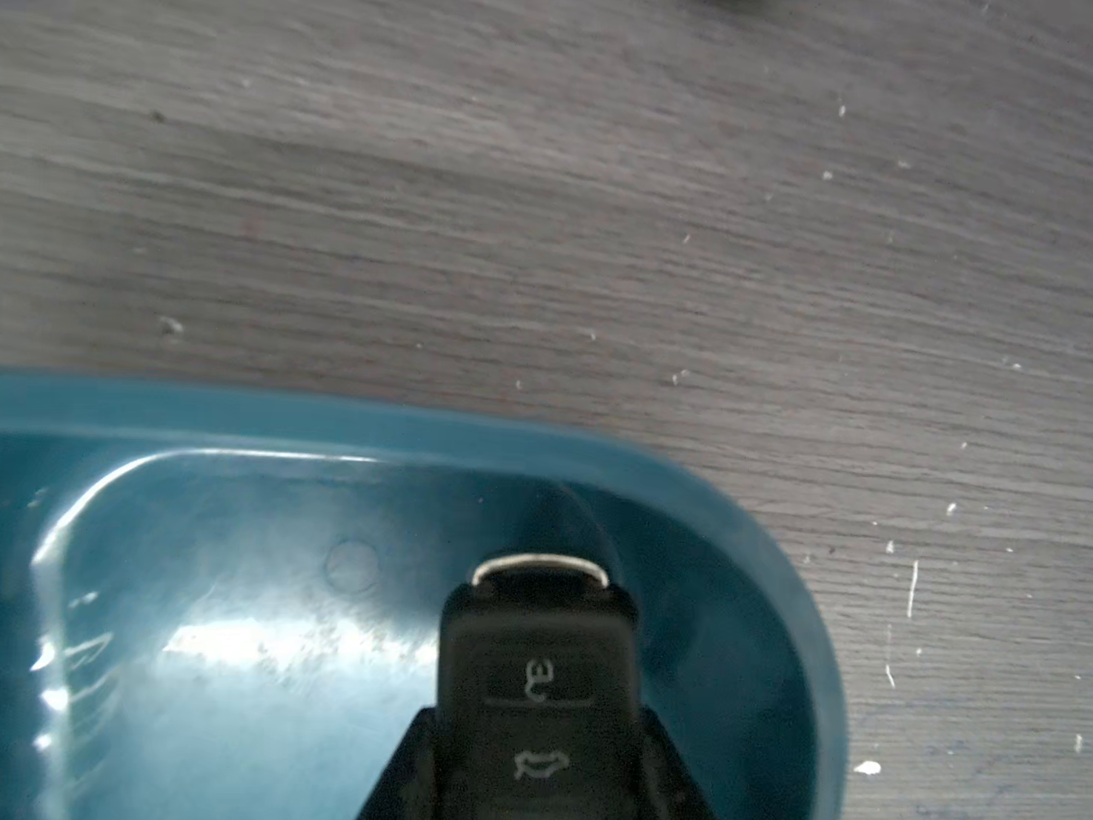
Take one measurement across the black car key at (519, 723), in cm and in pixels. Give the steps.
Physical size ≈ 3.0 cm
Edge pixels: (436, 723), (640, 723)
Apparent size = 640 − 436 = 204 px
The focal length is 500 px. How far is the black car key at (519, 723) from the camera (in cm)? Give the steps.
Distance from the camera = focal length × physical size ÷ apparent size = 500 × 3.0 ÷ 204 = 7.4 cm
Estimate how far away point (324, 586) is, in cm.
11.2
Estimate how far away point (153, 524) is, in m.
0.103
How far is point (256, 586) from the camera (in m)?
0.109
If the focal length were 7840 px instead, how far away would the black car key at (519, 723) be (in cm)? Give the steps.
Distance from the camera = focal length × physical size ÷ apparent size = 7840 × 3.0 ÷ 204 = 115.3 cm
